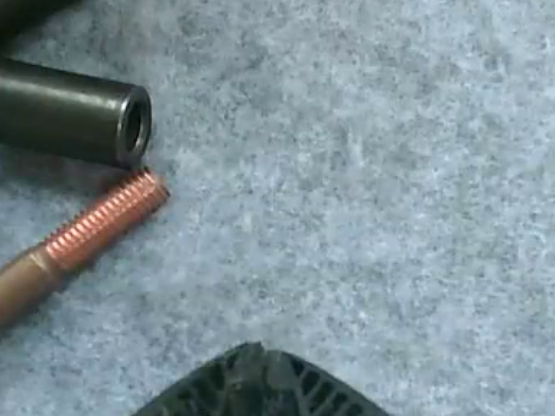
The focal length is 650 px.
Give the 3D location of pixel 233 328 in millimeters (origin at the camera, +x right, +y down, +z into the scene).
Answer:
(-9, 26, 139)

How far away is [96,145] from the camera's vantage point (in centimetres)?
13.2

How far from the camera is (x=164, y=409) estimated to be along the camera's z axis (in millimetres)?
103

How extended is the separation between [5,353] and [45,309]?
0.012 metres

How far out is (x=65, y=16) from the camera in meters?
0.156

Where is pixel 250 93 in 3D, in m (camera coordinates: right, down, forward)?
(-0.006, -0.026, 0.149)

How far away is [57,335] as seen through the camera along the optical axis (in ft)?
0.464

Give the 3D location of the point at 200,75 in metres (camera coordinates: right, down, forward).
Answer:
(-0.017, -0.030, 0.151)

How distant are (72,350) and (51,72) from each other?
57mm

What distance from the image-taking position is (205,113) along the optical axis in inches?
5.86

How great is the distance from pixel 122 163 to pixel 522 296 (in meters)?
0.087

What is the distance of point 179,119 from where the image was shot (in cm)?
14.9

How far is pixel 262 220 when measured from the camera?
14.3cm

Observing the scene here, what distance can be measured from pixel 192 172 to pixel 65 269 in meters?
0.033

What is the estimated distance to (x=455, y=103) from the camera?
0.145 meters

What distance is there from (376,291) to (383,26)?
2.36 inches

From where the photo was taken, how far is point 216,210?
0.473 ft
